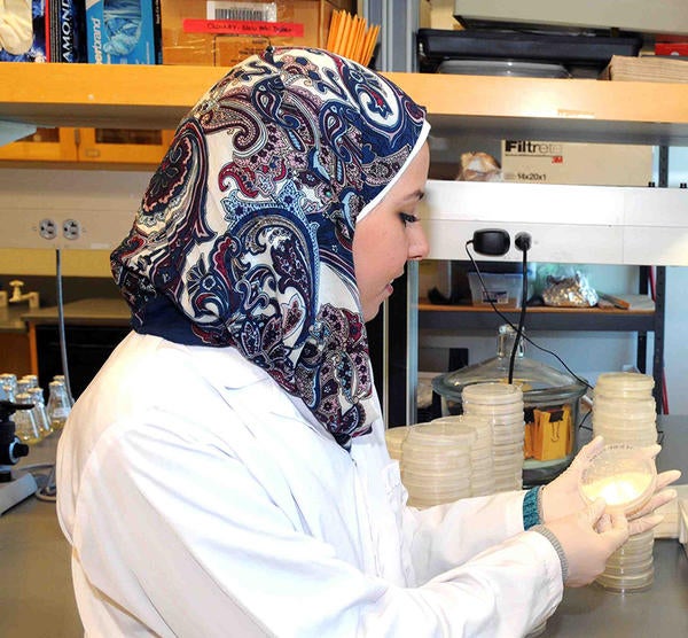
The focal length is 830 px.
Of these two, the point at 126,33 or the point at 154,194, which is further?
the point at 126,33

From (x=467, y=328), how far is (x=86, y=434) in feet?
10.1

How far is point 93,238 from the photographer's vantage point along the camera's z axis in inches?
71.9

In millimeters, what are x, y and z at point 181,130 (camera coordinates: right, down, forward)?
(-168, -195, 864)

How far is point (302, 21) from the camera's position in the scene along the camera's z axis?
156 centimetres

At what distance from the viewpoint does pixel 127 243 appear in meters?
0.85

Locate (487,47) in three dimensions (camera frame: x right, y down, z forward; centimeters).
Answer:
(27, -51, 155)

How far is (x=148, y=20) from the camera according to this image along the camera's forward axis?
1.58 m

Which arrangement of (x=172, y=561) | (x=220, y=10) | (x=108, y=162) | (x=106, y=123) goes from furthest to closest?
(x=108, y=162) > (x=106, y=123) > (x=220, y=10) > (x=172, y=561)

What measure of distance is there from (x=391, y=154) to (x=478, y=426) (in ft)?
1.85

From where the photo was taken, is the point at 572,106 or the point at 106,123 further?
the point at 106,123

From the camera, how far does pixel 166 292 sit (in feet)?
2.66

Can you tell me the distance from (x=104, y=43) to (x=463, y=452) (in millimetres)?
1012

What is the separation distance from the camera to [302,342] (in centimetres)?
83

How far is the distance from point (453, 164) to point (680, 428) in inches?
51.8

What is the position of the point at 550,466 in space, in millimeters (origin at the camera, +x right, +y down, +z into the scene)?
(392, 279, 1582)

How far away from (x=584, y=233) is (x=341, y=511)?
0.97 metres

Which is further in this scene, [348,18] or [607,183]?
[607,183]

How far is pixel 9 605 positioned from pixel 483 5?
1.33 meters

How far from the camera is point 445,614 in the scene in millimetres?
846

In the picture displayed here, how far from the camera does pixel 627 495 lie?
3.57 ft

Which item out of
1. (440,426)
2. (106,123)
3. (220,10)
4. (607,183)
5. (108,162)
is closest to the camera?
(440,426)

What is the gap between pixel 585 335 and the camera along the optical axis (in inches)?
163
